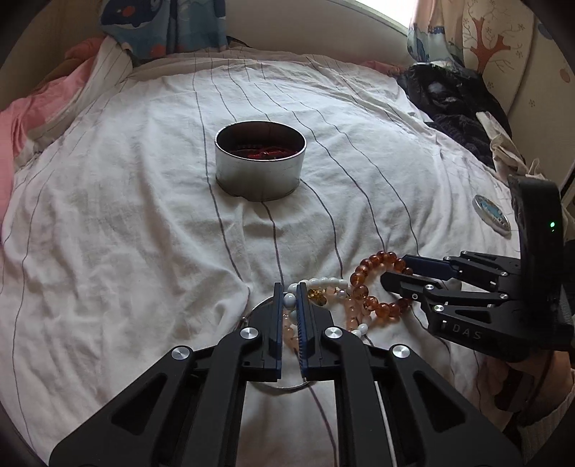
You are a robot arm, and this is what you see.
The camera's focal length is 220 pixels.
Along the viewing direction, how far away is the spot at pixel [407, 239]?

That's 21.3 centimetres.

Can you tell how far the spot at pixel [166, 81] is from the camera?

The spot at pixel [166, 81] sits about 45.0 centimetres away.

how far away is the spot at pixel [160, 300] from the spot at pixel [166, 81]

Roughly 63.3 centimetres in a straight line.

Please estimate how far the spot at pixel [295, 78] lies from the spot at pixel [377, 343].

The distance is about 73.1 centimetres.

